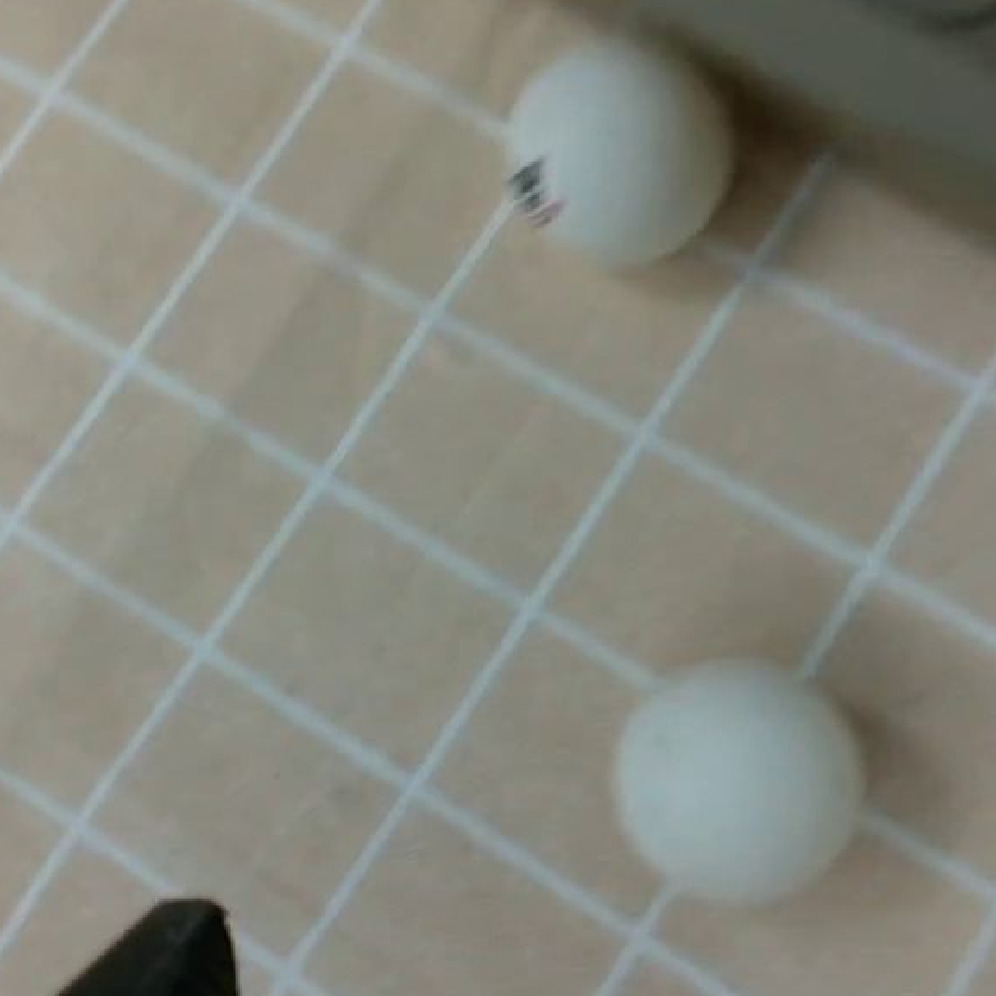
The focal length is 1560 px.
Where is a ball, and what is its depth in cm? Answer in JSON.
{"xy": [739, 774], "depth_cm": 23.8}
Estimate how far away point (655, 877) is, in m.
0.274
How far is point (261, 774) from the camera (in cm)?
28.7
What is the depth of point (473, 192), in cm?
30.8
